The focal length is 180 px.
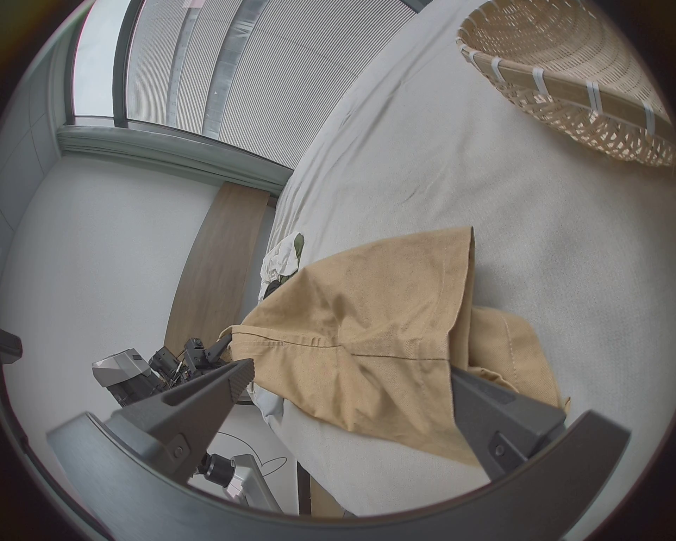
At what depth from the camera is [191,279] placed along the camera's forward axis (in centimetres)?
88.6

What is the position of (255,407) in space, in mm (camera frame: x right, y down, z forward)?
(-466, 767, 824)

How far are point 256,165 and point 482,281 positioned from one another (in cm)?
145.7

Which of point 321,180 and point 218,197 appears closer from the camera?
point 321,180

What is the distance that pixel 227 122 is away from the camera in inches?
36.03

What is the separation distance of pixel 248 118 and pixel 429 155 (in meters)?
1.326

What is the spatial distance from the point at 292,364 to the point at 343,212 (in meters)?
0.292

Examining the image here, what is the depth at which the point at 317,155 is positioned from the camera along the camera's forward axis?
0.709 metres

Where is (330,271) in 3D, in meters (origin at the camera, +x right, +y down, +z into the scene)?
(-0.007, 0.000, 0.180)

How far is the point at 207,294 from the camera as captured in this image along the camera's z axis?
0.904 metres

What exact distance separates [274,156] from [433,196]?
139.5cm

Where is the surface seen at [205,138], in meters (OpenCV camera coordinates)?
(-0.975, -0.976, 0.975)

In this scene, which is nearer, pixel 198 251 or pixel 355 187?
pixel 355 187

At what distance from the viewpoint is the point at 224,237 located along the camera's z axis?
1.074 metres

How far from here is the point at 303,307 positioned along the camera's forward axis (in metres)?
0.229

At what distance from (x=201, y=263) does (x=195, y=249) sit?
4.27 inches

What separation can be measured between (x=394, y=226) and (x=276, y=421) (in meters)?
0.594

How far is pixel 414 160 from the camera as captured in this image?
21.7cm

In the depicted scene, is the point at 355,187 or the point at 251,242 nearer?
the point at 355,187

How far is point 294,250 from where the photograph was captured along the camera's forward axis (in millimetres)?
563

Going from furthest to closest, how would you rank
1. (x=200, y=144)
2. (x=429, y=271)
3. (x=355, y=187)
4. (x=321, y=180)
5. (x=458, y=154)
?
(x=200, y=144) → (x=321, y=180) → (x=355, y=187) → (x=458, y=154) → (x=429, y=271)

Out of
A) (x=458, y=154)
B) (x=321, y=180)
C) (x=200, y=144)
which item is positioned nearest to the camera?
(x=458, y=154)

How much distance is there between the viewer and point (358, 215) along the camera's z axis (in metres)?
0.317
